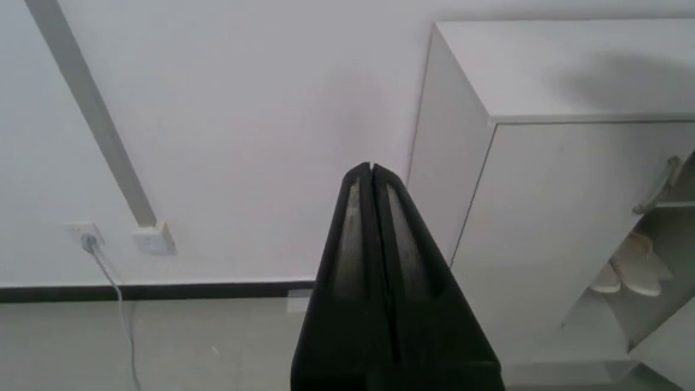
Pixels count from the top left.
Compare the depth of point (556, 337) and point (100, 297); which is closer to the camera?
That would be point (556, 337).
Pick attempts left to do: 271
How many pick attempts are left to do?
271 pick attempts
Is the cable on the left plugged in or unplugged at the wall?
Plugged in
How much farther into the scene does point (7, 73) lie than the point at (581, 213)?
By about 0.113 metres.
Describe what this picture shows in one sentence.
A dark gripper points into a room with a pale wall, a skirting board, a power cable and a white cabinet with footwear inside.
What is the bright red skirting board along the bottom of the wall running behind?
The skirting board is black or very dark, not bright red.
